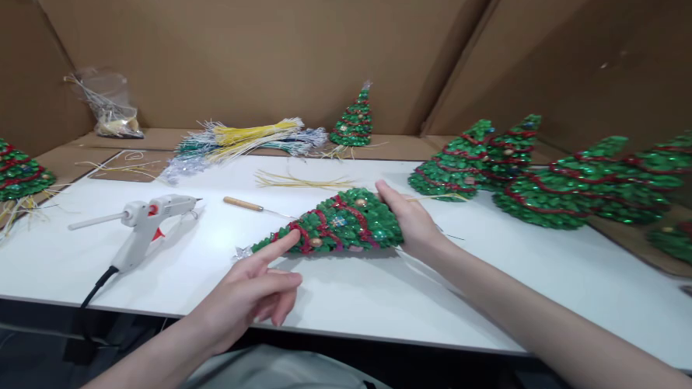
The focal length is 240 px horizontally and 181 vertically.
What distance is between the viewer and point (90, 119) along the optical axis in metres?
0.459

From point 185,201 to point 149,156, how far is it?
283 millimetres

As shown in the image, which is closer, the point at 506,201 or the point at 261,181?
the point at 261,181

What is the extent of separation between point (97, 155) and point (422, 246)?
0.651 metres

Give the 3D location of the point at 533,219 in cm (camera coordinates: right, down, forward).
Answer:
(25.2, 4.0, 49.0)

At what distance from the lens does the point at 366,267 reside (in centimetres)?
34.9

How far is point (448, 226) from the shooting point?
1.460ft

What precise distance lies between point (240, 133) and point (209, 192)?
9.23 inches

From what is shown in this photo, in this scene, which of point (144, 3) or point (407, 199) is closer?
point (407, 199)

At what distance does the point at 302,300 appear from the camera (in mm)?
289

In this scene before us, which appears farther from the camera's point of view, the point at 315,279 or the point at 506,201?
the point at 506,201

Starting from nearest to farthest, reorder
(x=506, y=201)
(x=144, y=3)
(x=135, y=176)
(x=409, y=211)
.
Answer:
(x=409, y=211), (x=135, y=176), (x=506, y=201), (x=144, y=3)

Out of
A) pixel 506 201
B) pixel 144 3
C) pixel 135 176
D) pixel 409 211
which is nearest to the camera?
pixel 409 211

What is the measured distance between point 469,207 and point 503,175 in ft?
0.350

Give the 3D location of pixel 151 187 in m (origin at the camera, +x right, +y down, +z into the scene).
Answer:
(-0.348, -0.007, 0.367)

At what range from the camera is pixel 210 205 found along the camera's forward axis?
36.5cm

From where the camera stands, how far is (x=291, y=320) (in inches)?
10.66

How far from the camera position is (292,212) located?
1.286ft

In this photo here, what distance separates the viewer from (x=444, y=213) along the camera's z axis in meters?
0.477

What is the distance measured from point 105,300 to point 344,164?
484 millimetres

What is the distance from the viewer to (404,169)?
0.588m

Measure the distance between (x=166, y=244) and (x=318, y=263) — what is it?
0.669ft

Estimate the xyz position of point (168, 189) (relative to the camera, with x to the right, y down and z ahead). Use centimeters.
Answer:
(-31.4, -0.2, 37.6)
